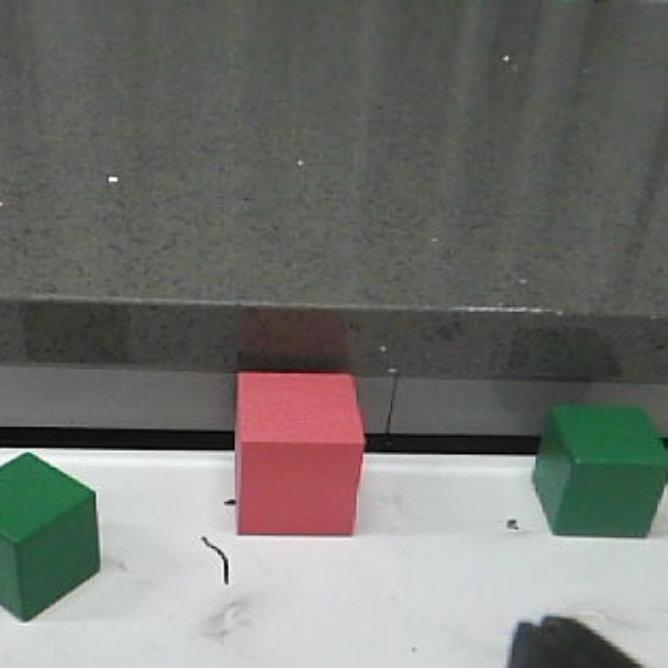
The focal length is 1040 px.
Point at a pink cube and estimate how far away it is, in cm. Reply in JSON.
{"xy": [301, 438], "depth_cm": 49.5}
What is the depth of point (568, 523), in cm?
53.2
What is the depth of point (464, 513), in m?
0.549
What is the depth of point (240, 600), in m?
0.493
